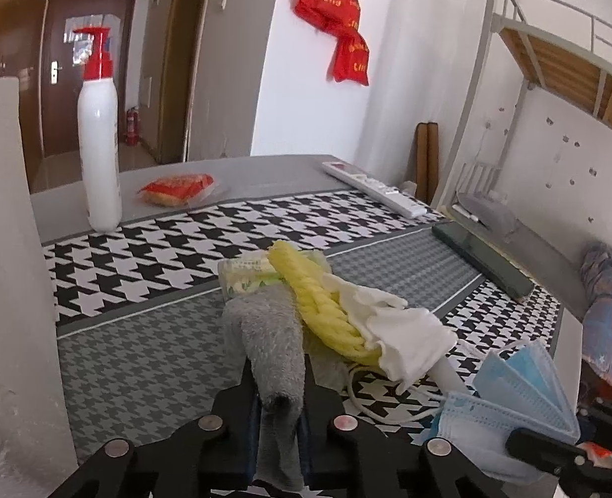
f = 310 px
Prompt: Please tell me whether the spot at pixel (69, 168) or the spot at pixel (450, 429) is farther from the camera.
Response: Probably the spot at pixel (69, 168).

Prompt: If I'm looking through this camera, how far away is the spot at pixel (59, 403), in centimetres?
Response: Close to 10.2 centimetres.

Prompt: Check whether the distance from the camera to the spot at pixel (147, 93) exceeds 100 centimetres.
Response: yes

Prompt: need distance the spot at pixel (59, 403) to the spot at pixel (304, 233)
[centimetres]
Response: They're about 26.9 centimetres apart.

